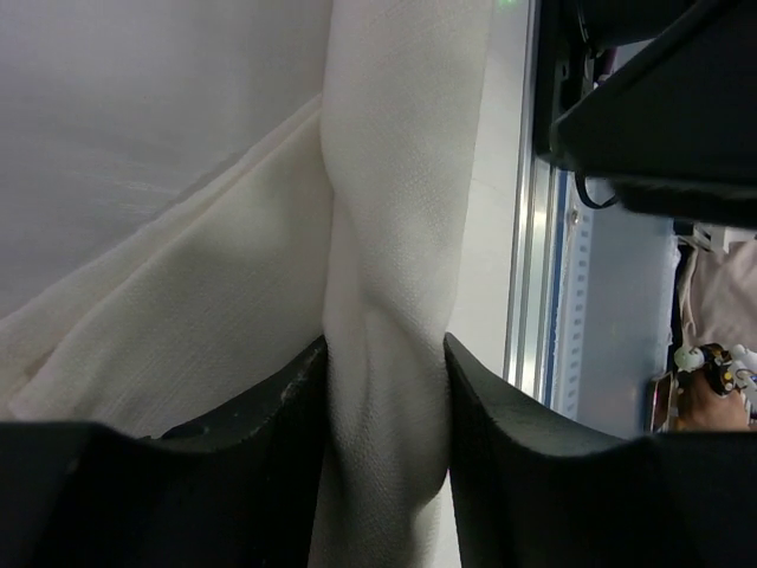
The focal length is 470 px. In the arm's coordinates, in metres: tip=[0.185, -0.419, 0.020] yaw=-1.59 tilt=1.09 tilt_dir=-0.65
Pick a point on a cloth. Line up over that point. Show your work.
Cloth: at (329, 233)
Where the gripper would land: (347, 337)
Offset right in the picture: about -0.008 m
Offset up in the picture: about 0.035 m
Picture right, in the arm's axes = (cos(yaw), sin(yaw)) = (cos(-1.59), sin(-1.59)) = (-0.019, -1.000)
Picture up, in the arm's axes = (-sin(yaw), cos(yaw)) = (1.000, -0.019)
Move = offset right * picture right + offset up * picture up = -0.008 * (-0.019, -1.000) + 0.035 * (1.000, -0.019) = (0.035, 0.007) m
New position = tip + move = (0.185, -0.419) + (0.035, 0.007) = (0.220, -0.412) m
Distance to move = sqrt(0.035^2 + 0.007^2) = 0.036 m
Lined up before the move (within 0.02 m)? 0.036 >= 0.02, so no
